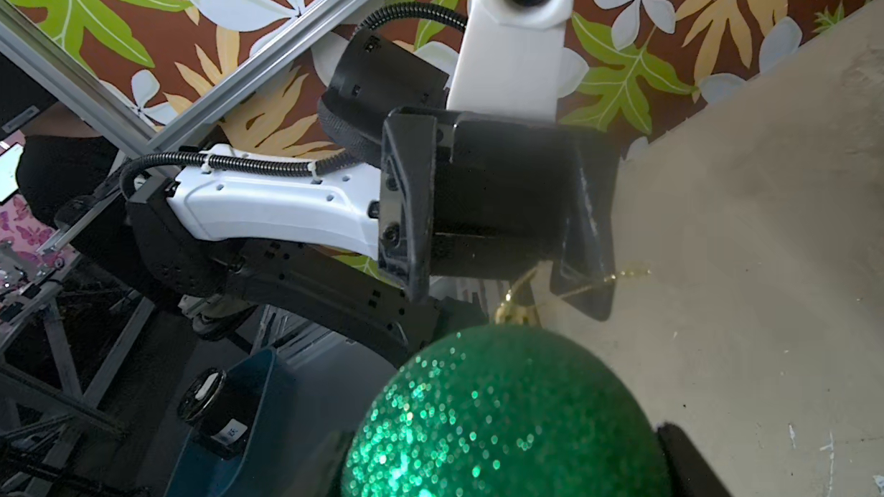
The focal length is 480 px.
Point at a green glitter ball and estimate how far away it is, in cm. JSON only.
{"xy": [507, 488], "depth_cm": 6.5}
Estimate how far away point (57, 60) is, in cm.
57.1
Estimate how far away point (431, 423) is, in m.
0.072
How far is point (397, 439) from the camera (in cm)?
7.3
